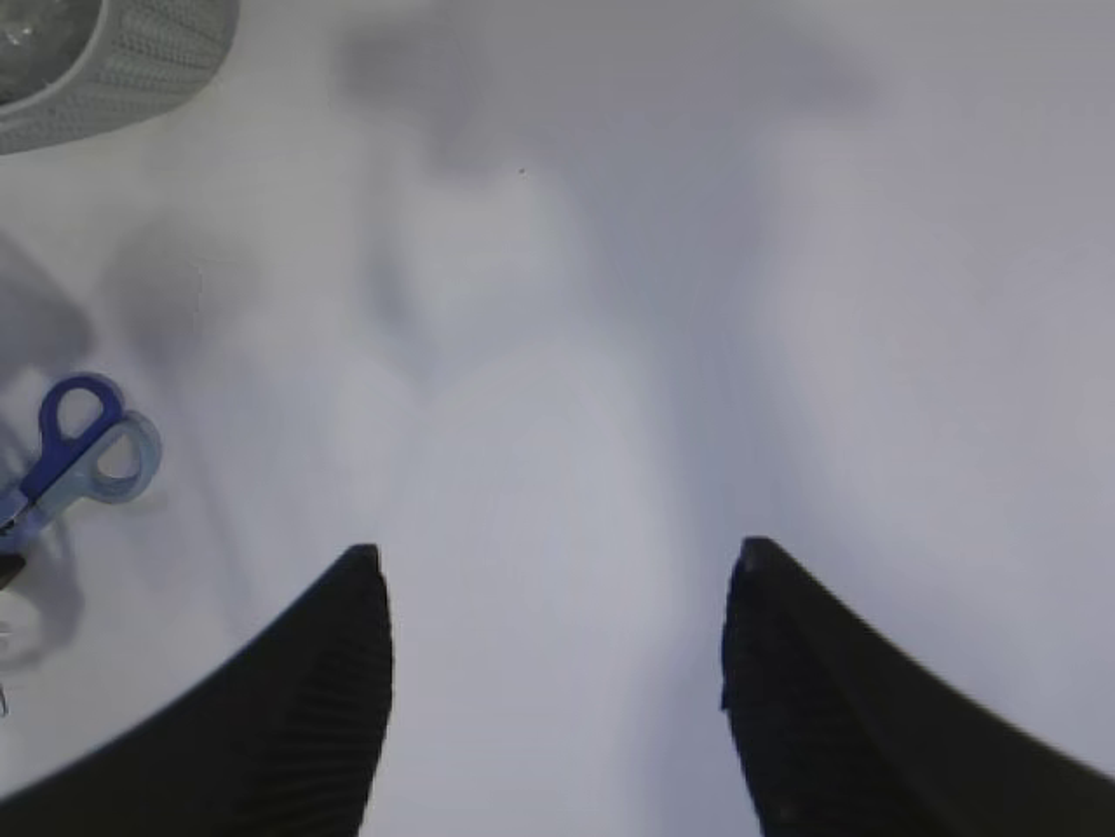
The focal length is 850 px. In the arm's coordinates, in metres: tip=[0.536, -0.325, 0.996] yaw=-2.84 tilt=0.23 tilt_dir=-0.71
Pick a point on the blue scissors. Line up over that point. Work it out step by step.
Blue scissors: at (67, 475)
Going straight down, the gripper lands at: (610, 335)
Gap right in the picture ≈ -0.209 m
Gap up in the picture ≈ -0.057 m
Picture right, in the arm's axes = (cos(yaw), sin(yaw)) = (cos(-2.84), sin(-2.84)) = (-0.955, -0.297)
Picture up, in the arm's axes = (-sin(yaw), cos(yaw)) = (0.297, -0.955)
Move = gap right × picture right + gap up × picture up = -0.209 × (-0.955, -0.297) + (-0.057) × (0.297, -0.955) = (0.183, 0.117) m
New position = tip + move = (0.536, -0.325) + (0.183, 0.117) = (0.719, -0.208) m
Length of the move = √(0.183² + 0.117²) = 0.217 m
Lined up before the move (within 0.02 m)? 0.217 ≥ 0.02, so no
